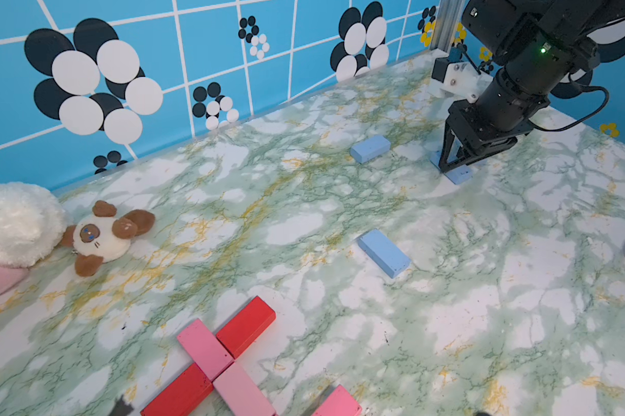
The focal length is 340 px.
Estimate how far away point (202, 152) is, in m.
0.57
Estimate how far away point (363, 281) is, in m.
0.41
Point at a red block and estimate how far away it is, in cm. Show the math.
Position in the image: (257, 314)
Opposite edges: (225, 347), (268, 304)
Apparent size = √((268 - 225)² + (347 - 304)²) = 61 px
Actual size ≈ 6.2 cm
Depth = focal length × actual size / apparent size = 340 × 6.2 / 61 = 34.6 cm
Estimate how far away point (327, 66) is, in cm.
71.9
